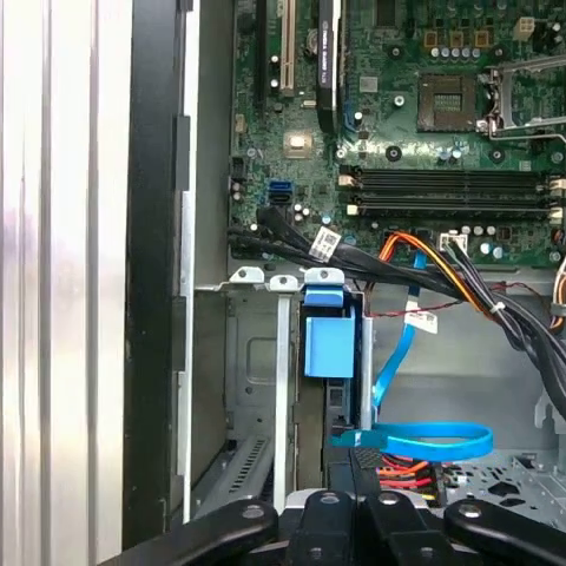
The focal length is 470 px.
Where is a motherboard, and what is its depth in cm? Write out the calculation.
Location: (368, 112)
Edge pixels: (234, 128), (560, 135)
Size in the image = sqrt((560 - 234)**2 + (135 - 128)**2) = 326 px
Real size ~ 23.0 cm
Distance from the camera = focal length * real size / size in the image = 470 * 23.0 / 326 = 33.2 cm
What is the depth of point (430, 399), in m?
0.360
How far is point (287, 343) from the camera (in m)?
0.209
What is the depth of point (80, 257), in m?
0.374
